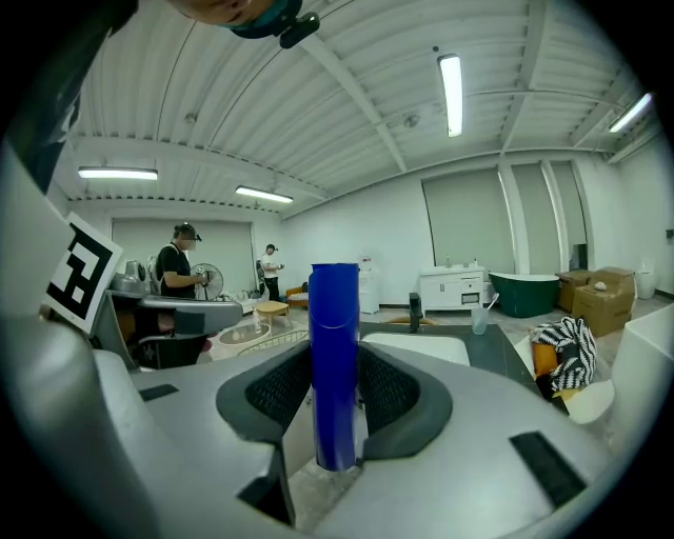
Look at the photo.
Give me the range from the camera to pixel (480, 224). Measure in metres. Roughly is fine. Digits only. 2.09
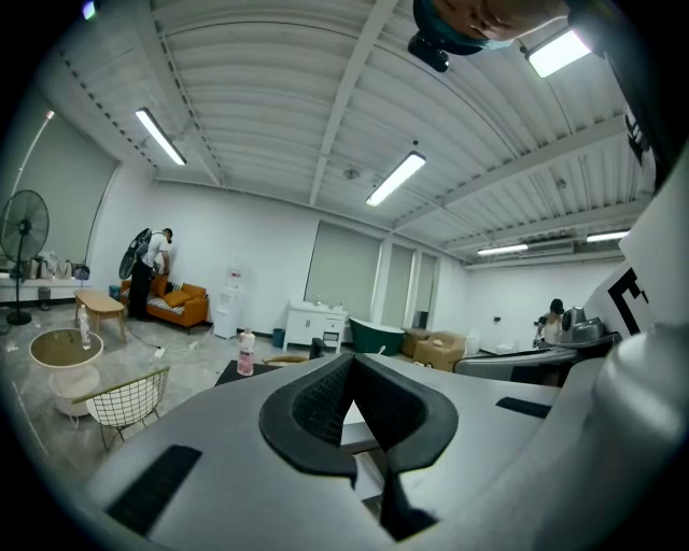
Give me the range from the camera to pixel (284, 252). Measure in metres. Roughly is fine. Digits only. 2.90
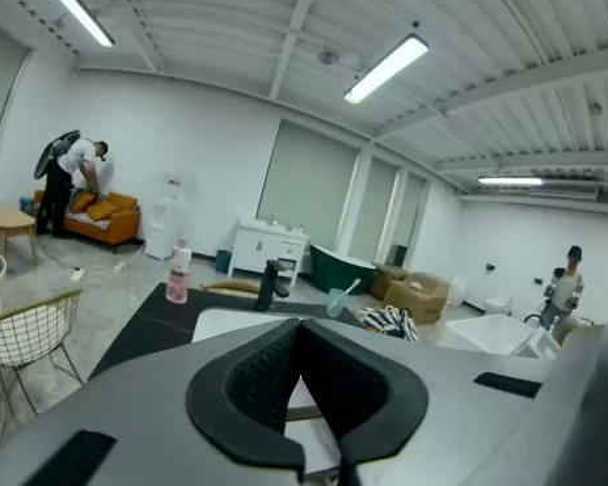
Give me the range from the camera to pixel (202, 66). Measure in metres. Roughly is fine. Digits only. 1.92
